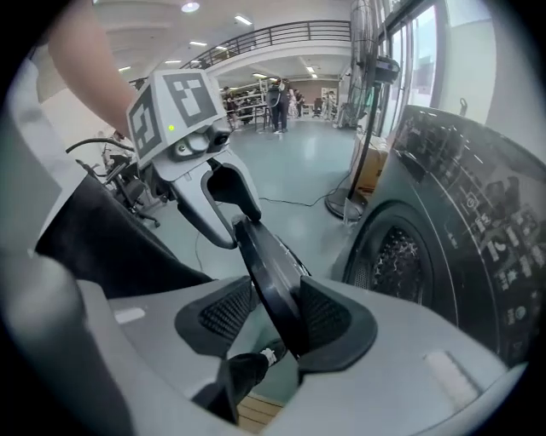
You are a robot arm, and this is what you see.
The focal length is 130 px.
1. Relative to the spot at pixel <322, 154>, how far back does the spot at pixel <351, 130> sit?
87.6 cm
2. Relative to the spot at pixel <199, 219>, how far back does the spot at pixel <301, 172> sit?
138.1 cm
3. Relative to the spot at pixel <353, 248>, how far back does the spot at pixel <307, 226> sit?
50.8 cm
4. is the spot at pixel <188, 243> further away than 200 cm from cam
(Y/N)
N
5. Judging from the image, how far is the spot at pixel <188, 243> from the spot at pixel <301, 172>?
140.5 cm
